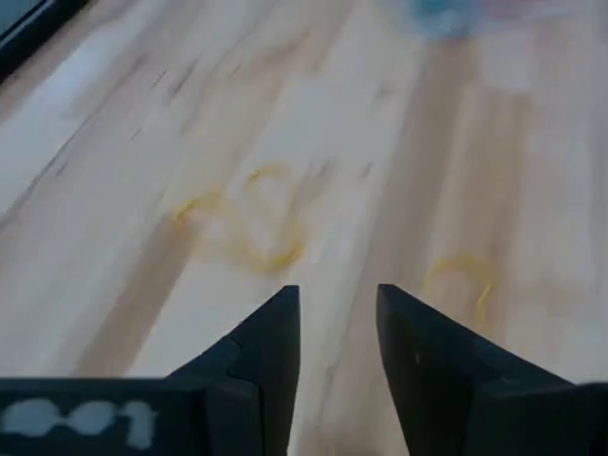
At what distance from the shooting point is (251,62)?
331 mm

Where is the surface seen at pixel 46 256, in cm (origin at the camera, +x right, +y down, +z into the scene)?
(-15.5, 1.7, 24.5)

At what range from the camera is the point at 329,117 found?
29.4 centimetres

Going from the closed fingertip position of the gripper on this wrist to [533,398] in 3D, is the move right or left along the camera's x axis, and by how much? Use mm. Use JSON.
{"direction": "right", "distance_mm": 16}

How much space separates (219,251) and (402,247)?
0.11 m

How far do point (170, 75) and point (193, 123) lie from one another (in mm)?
62

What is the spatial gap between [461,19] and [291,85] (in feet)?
0.53

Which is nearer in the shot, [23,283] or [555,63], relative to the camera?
[23,283]

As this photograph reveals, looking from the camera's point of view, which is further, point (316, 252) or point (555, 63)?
point (555, 63)

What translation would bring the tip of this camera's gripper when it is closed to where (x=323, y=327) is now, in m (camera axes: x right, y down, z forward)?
(0.000, 0.032, 0.104)

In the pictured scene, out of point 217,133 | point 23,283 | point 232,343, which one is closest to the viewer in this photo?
point 232,343

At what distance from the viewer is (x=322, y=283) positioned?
22.6 centimetres

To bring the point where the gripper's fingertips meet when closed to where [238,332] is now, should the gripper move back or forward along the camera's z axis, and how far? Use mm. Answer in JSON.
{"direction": "back", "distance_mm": 33}

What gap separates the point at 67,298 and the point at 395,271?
185mm

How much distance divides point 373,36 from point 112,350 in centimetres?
30.3

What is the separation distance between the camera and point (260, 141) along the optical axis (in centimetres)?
28.5

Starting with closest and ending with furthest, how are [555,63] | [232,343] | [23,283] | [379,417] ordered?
[232,343]
[379,417]
[23,283]
[555,63]

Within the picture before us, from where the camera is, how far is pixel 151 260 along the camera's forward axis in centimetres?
24.0

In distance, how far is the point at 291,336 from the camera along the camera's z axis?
0.264 ft

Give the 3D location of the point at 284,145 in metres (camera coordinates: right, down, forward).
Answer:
(-0.013, -0.057, 0.282)

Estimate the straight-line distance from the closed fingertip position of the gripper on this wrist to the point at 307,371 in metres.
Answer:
0.11

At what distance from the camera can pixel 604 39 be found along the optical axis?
1.065 ft

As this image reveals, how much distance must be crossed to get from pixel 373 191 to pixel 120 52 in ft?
0.83

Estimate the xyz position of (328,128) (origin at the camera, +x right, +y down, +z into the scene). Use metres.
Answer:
(0.017, -0.070, 0.288)

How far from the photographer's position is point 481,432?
2.25 inches

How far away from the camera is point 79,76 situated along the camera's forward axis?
334 millimetres

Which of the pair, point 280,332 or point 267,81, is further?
point 267,81
